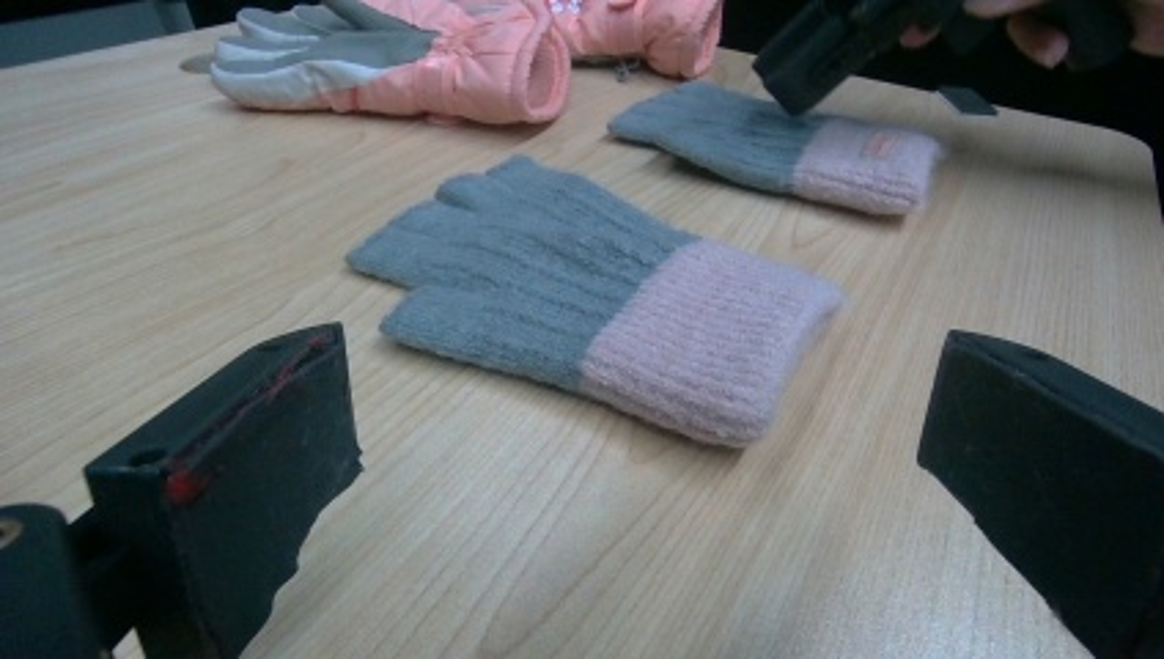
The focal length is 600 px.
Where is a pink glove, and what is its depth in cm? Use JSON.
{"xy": [454, 59], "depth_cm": 29.9}
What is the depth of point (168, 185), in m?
0.262
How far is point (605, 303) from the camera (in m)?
0.185
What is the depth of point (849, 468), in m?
0.156
